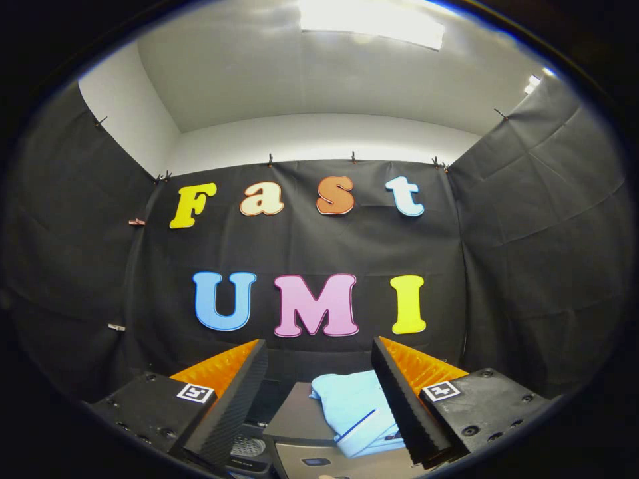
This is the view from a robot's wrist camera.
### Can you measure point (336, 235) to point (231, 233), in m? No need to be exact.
Approximately 0.52 meters.

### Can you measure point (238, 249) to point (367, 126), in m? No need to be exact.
Approximately 2.21 meters.

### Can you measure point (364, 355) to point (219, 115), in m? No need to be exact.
Approximately 3.03 meters.

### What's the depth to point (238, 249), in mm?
About 977 millimeters from the camera.

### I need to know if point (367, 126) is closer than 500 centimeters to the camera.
yes

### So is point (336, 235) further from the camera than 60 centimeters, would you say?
yes

